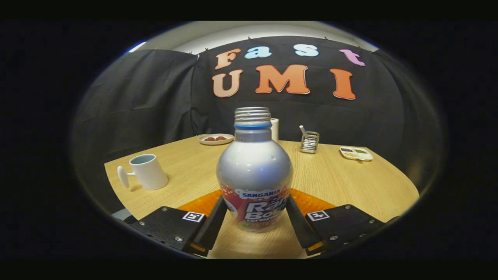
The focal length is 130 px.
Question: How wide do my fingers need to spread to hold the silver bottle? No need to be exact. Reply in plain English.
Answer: 6 cm wide.

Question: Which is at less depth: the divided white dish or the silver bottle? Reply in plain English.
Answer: The silver bottle, it seems.

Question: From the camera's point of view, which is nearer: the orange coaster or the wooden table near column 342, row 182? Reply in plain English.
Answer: The orange coaster is nearer the lens.

